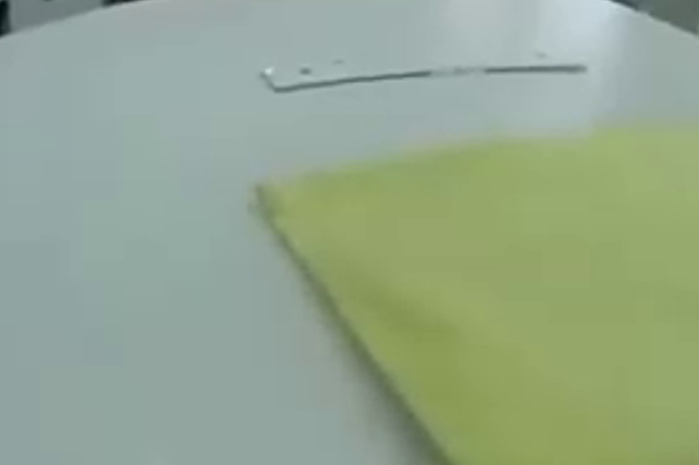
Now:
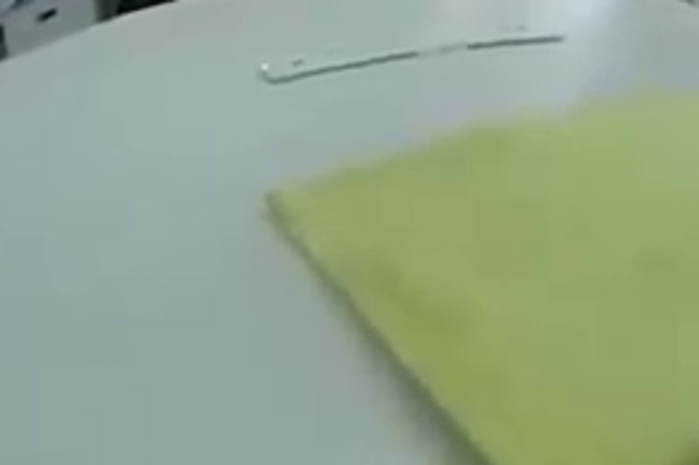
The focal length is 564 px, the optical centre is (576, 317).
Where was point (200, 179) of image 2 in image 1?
[184, 186]
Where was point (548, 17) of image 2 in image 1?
[556, 40]
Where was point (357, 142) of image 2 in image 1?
[356, 160]
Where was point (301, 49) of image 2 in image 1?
[304, 53]
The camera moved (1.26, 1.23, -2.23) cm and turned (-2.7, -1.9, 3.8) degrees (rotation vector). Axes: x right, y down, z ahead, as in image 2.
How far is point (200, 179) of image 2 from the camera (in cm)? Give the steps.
Match in image 1: (184, 186)
Lens distortion: too large to triangulate
Estimated depth ≈ 25.5 cm
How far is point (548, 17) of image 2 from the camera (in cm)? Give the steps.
Match in image 1: (556, 40)
Lens distortion: too large to triangulate
Estimated depth ≈ 59.9 cm
